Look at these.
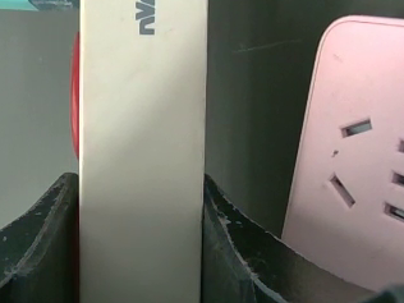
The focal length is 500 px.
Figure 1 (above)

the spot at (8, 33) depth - 25 cm.
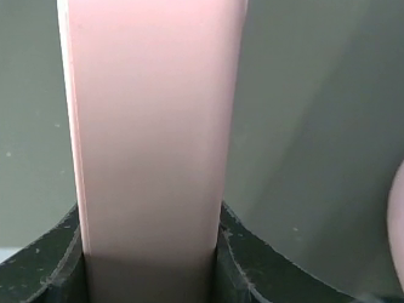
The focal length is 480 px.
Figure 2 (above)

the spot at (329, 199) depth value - 18 cm.
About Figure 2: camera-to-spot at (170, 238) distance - 9 cm.
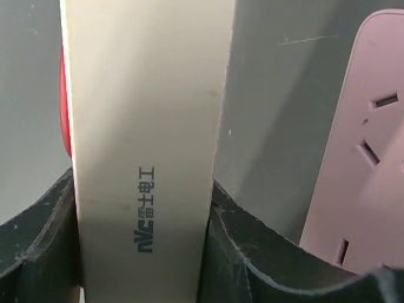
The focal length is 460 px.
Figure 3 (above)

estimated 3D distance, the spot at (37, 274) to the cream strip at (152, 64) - 4 cm.
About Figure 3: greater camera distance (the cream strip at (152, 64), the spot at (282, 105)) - The spot at (282, 105).
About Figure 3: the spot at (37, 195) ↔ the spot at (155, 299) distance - 22 cm.
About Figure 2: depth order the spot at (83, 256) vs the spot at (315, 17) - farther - The spot at (315, 17).
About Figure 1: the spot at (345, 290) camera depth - 8 cm.
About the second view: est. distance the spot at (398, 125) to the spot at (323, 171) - 3 cm.
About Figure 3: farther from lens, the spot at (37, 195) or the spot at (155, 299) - The spot at (37, 195).
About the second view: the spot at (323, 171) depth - 18 cm.
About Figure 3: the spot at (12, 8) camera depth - 34 cm.
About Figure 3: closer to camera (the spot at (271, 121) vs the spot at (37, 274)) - The spot at (37, 274).
